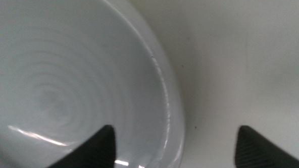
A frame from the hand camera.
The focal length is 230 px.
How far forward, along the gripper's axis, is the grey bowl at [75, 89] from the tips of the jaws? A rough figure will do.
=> 2 in.
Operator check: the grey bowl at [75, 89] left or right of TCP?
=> Left.
